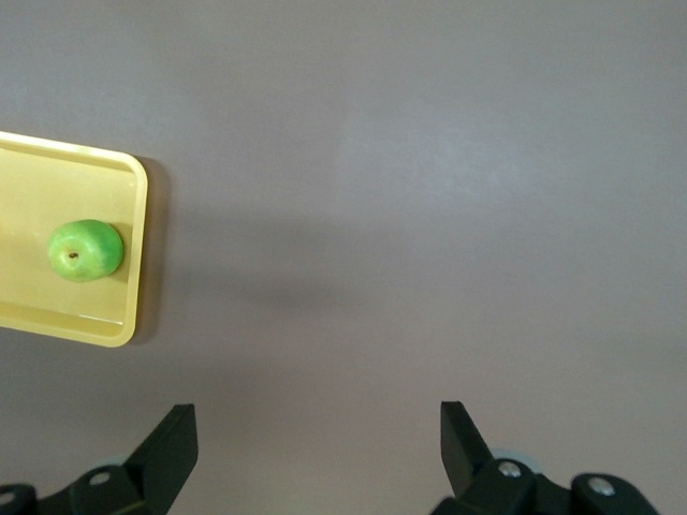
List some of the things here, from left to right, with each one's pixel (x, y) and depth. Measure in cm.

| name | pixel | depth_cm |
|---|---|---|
| yellow tray | [45, 185] | 56.0 |
| green apple | [79, 250] | 49.9 |

